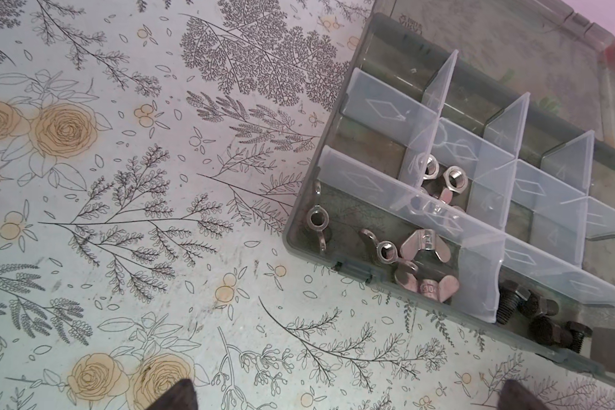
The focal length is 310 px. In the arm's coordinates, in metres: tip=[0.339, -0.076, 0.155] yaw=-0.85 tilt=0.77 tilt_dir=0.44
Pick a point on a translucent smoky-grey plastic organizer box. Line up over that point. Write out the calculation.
Translucent smoky-grey plastic organizer box: pixel (517, 17)
Going straight down, the gripper lands at: (293, 346)
Gap right in the picture ≈ 0.251 m
Gap up in the picture ≈ 0.343 m
Picture right, in the arm's axes = (cos(yaw), sin(yaw)) = (cos(-0.85), sin(-0.85)) = (0.660, -0.751)
Picture up, in the arm's axes = (-sin(yaw), cos(yaw)) = (0.751, 0.660)
Move = gap right × picture right + gap up × picture up = 0.251 × (0.660, -0.751) + 0.343 × (0.751, 0.660) = (0.423, 0.038) m
Goal = tip + move = (0.339, -0.076) + (0.423, 0.038) = (0.762, -0.038) m
Distance to move = √(0.423² + 0.038²) = 0.425 m
Lined up to begin with (within 0.02 m)? 0.425 ≥ 0.02, so no
